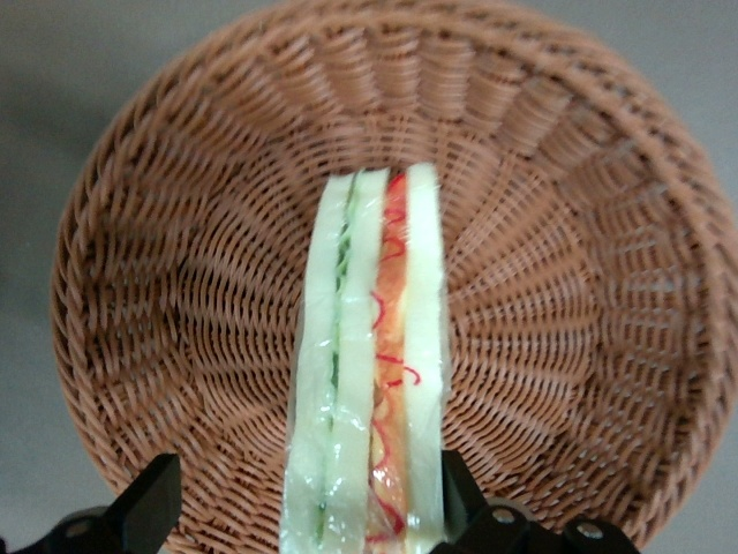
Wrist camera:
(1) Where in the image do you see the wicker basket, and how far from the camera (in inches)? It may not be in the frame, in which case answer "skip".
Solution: (554,231), 8.3 inches
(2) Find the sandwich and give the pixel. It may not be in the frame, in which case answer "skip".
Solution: (371,369)
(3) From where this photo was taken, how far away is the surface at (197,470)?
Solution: Approx. 8.7 inches.
